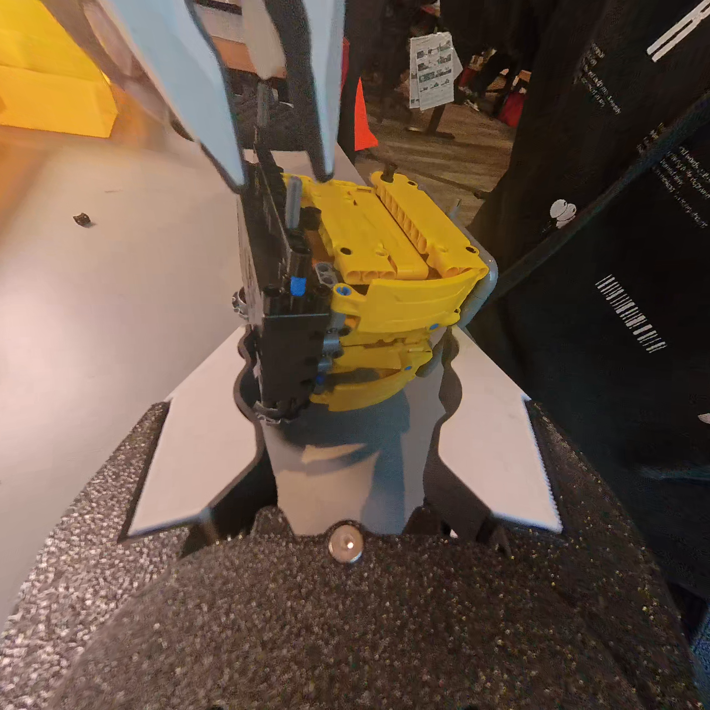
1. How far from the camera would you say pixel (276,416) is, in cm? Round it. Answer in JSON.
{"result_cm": 14}
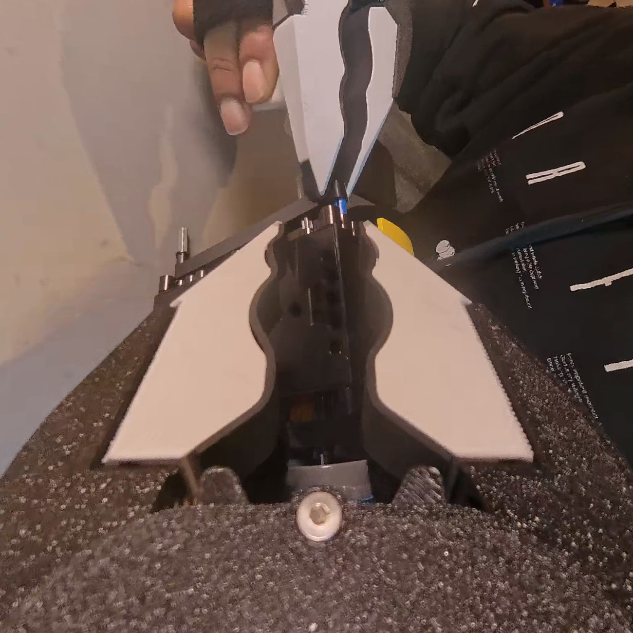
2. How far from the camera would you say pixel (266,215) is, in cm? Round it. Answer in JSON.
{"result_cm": 26}
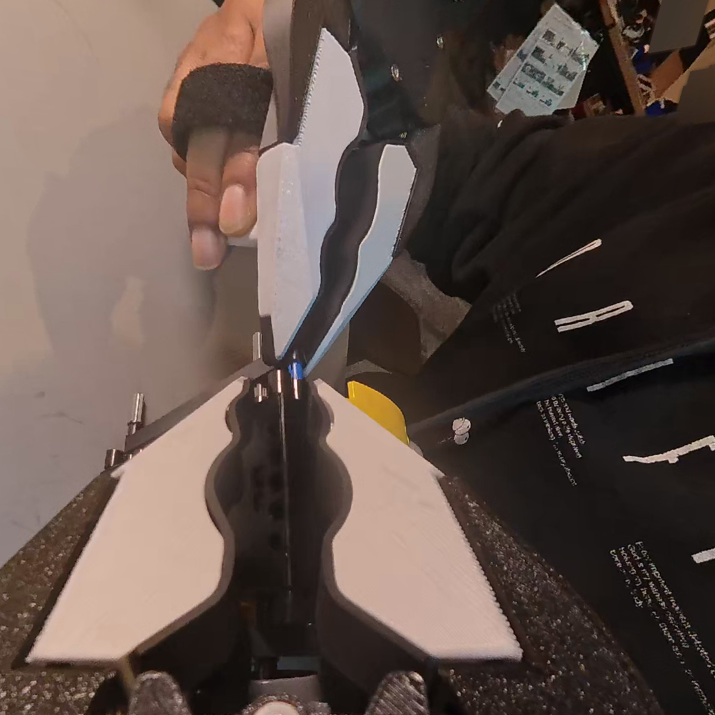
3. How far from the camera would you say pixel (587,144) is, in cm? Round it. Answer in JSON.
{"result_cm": 38}
